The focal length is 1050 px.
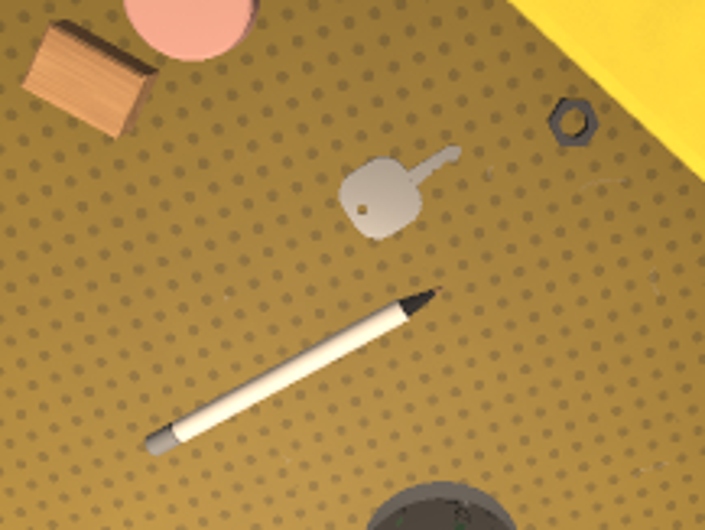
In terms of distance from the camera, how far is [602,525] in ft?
1.40

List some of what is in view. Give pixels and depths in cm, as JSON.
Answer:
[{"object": "key", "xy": [388, 193], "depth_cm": 39.3}, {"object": "block", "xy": [89, 76], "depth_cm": 37.0}, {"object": "nut", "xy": [573, 138], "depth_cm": 37.9}, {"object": "pen", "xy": [287, 372], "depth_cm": 40.8}]

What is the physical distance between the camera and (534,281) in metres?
0.40

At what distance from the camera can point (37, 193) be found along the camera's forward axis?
406 mm

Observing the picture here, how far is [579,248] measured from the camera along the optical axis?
15.66 inches
